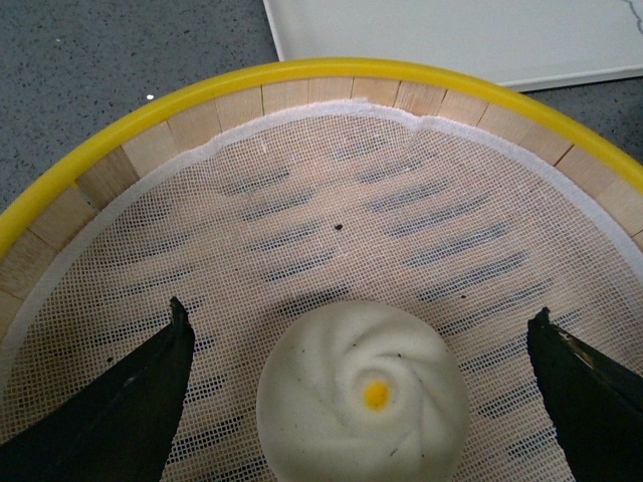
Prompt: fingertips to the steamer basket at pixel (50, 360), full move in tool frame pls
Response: Left 8.8 cm, down 1.7 cm, forward 0.6 cm.

